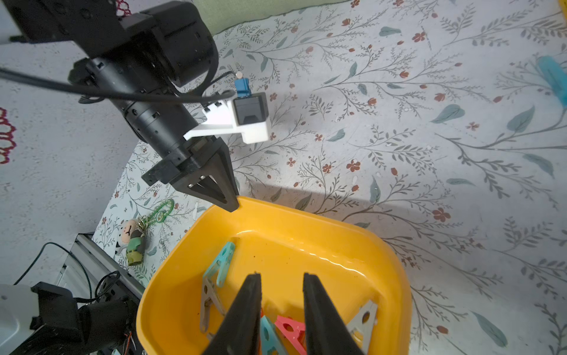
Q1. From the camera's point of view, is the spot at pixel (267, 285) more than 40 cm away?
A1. No.

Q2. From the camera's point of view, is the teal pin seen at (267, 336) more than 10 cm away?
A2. Yes.

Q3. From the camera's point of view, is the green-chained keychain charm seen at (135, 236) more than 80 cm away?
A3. No.

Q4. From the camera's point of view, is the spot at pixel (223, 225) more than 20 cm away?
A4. Yes.

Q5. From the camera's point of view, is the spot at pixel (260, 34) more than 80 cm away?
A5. No.

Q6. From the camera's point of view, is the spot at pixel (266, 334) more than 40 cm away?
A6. No.

